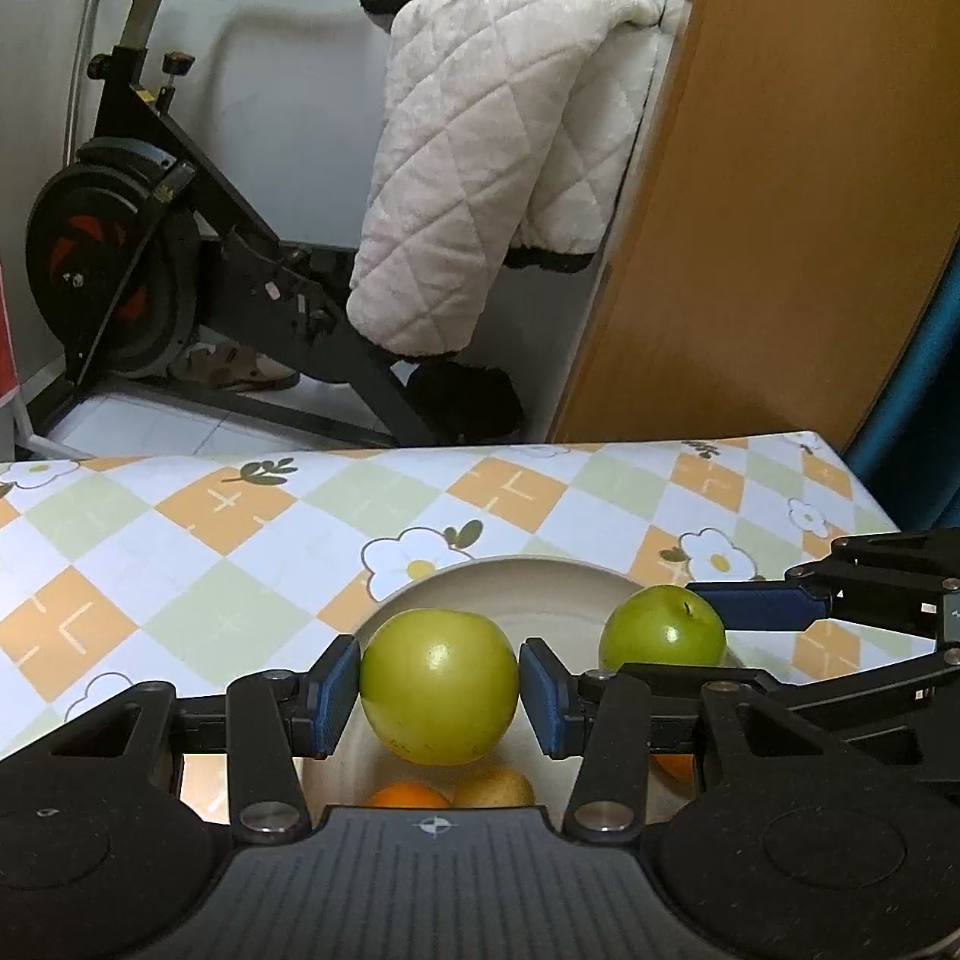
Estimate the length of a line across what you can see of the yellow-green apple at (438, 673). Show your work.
Physical size ≈ 4.4 cm
Edge pixels: (438, 608), (438, 767)
Size in pixels = 767 - 608 = 159 px
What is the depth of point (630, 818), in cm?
5.8
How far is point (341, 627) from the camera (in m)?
0.244
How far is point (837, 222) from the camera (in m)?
0.354
